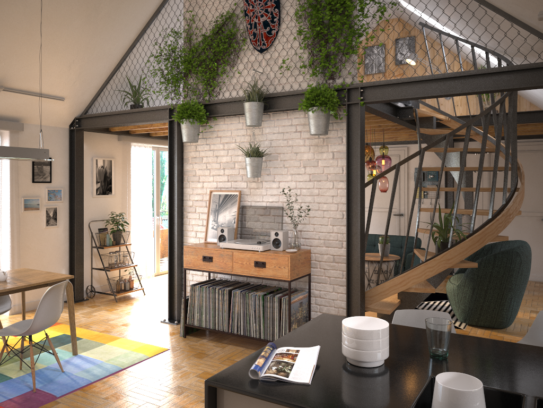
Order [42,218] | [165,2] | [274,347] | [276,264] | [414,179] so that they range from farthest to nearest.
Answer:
[414,179], [42,218], [165,2], [276,264], [274,347]

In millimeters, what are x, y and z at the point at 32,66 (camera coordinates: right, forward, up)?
(-2700, 5299, 1327)

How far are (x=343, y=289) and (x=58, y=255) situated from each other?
158 inches

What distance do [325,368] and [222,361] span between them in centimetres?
274

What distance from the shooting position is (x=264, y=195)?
16.2ft

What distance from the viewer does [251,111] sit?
4.70 metres

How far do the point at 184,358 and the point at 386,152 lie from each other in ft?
12.8

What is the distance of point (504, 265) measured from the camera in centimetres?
503

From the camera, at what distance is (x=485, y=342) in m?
2.05

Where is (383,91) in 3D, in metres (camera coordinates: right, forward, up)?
(1.01, 4.24, 0.84)

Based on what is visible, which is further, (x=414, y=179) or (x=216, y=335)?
(x=414, y=179)

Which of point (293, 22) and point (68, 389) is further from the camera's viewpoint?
point (293, 22)

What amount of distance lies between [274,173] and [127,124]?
7.20 ft

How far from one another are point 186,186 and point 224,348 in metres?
1.88

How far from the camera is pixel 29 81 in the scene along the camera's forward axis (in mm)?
5446

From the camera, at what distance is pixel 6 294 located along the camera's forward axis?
3.98m

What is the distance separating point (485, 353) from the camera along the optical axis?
1912 mm

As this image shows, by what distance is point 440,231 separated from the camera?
14.7ft

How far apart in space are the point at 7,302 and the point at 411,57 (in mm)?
7093

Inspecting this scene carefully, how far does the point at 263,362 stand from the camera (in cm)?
174

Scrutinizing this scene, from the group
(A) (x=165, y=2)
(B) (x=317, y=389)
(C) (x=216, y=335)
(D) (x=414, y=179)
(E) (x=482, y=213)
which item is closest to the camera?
(B) (x=317, y=389)

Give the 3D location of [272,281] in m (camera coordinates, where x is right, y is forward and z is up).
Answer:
(0.01, 4.88, -1.02)

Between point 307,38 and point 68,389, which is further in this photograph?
point 307,38
